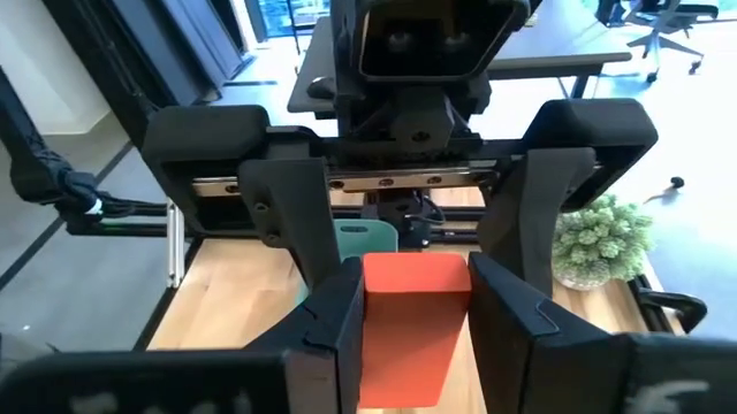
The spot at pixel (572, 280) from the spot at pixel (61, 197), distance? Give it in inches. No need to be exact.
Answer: About 34 inches apart.
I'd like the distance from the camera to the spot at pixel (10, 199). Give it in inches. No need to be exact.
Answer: That's 82 inches.
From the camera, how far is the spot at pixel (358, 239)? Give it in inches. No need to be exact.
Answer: Maybe 24 inches.
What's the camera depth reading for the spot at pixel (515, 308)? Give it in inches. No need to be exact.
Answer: Its depth is about 3 inches.
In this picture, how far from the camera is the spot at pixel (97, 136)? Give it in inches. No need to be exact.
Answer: Approximately 106 inches.
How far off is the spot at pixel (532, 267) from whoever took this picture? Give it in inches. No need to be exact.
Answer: It's about 5 inches away.
